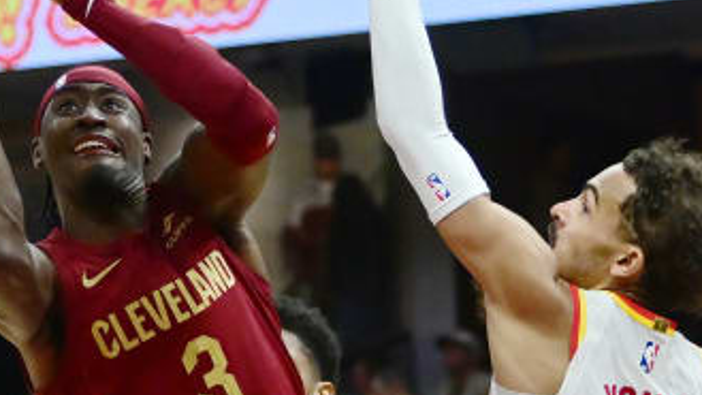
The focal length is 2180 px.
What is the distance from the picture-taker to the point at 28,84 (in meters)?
14.3

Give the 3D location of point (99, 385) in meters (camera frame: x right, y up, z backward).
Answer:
(-0.47, -0.35, -4.12)

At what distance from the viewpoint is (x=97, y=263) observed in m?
4.20

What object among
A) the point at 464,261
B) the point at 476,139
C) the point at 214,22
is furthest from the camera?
the point at 476,139

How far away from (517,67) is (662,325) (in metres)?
10.5

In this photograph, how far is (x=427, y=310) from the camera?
48.4ft

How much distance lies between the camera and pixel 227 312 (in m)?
4.23

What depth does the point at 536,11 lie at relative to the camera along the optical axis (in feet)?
40.1

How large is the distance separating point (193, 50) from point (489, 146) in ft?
36.7

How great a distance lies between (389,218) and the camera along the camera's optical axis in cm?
1482

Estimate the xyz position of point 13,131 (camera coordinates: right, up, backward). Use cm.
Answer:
(-239, 47, -1547)

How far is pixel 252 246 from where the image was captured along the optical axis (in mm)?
4502

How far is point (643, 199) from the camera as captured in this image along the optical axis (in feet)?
13.4

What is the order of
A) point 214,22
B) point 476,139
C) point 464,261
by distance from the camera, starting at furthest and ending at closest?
1. point 476,139
2. point 214,22
3. point 464,261

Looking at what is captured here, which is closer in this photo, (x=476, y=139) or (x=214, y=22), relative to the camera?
(x=214, y=22)

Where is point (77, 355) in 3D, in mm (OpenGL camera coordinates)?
(-516, -298, -4130)

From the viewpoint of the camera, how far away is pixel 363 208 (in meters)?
14.4

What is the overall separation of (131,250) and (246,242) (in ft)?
1.06

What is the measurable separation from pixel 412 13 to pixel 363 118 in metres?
10.6

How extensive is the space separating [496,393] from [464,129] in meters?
11.1

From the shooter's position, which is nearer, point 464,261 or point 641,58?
point 464,261

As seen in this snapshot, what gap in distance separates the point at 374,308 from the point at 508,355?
10667 millimetres

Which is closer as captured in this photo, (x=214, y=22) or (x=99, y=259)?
(x=99, y=259)
